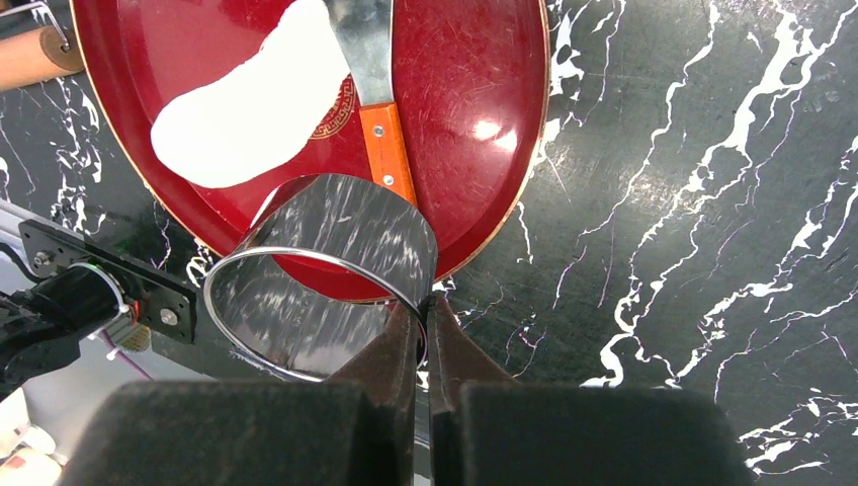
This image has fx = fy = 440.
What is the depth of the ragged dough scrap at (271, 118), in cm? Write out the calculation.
Physical size ≈ 6.5 cm
Endpoints: (232, 70), (298, 151)
Size in pixels = sqrt((298 - 232)^2 + (151 - 70)^2) = 104 px
Distance from the camera = focal length * physical size / size in pixels = 440 * 6.5 / 104 = 27.5 cm
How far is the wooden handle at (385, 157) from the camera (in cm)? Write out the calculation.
Physical size ≈ 2.3 cm
Endpoints: (369, 161), (405, 153)
Size in pixels = sqrt((405 - 369)^2 + (161 - 153)^2) = 37 px
Distance from the camera = focal length * physical size / size in pixels = 440 * 2.3 / 37 = 27.4 cm
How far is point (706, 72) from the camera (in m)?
0.216
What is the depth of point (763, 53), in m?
0.207
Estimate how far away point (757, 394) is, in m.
0.294
